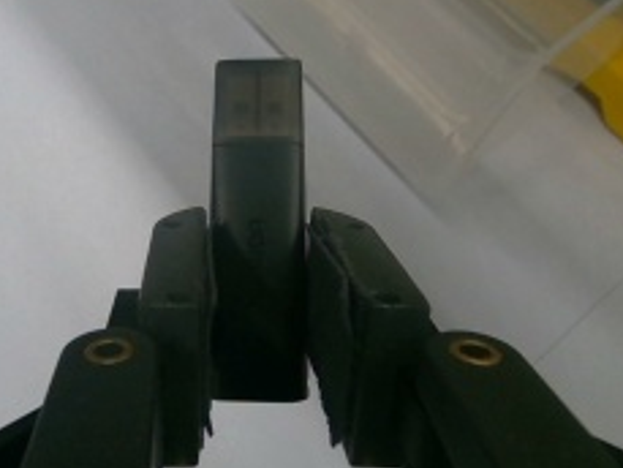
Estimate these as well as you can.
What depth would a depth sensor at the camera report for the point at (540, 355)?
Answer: around 21.3 centimeters
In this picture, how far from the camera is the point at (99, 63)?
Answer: around 23.3 centimeters
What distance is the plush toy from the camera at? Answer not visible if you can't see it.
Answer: not visible
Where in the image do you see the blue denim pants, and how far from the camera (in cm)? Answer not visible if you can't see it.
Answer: not visible
